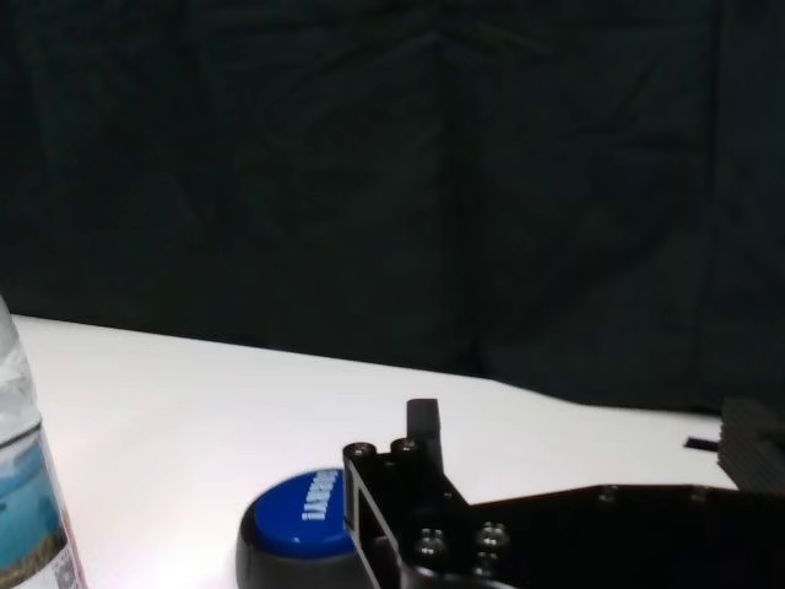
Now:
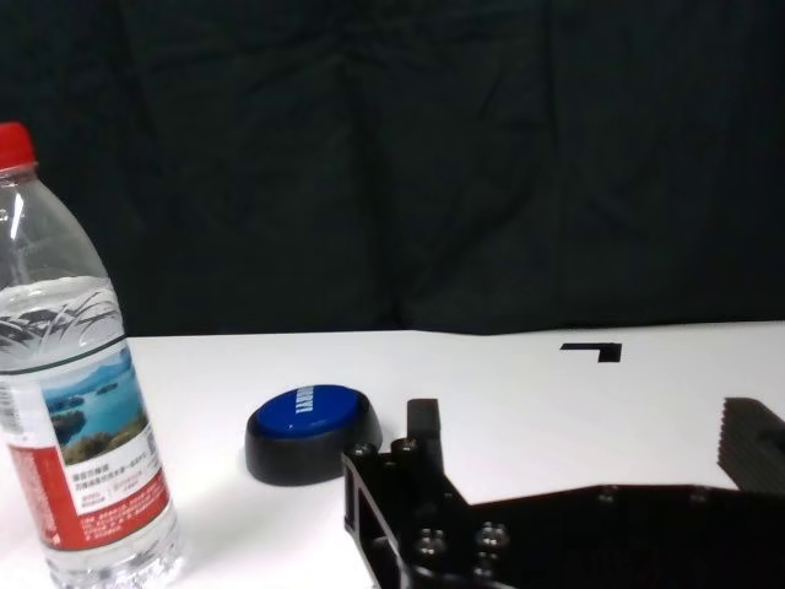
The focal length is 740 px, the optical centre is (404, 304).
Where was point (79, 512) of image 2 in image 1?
out of view
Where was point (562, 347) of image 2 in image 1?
[686, 443]
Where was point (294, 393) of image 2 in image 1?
[309, 481]
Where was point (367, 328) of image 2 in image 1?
[437, 368]
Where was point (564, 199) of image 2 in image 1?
[713, 246]
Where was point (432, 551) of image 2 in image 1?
on the gripper
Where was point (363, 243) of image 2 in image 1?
[443, 267]
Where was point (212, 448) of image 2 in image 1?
[208, 528]
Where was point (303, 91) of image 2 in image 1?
[387, 75]
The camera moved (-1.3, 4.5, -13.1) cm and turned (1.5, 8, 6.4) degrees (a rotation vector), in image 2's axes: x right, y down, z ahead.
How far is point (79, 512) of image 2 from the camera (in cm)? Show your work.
In image 1: out of view, so can't triangulate
Estimated depth ≈ 33.6 cm
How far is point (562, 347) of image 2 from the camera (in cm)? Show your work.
In image 1: (686, 443)
Lens distortion: small
Corrected for the turn = (686, 443) rotated by (-1.5, -8, -6.4) degrees = (588, 431)
Shift in y = 431 - 347 = 84 px
Pixels from centre = 431 - 304 = 127 px
Depth = (focal length * move down - pixels from centre * move ahead) / shift = (740 * 4.5 - 127 * (-13.1)) / 84 = (3330 - (-1663.7)) / 84 = 4993.7 / 84 = 59.4 cm
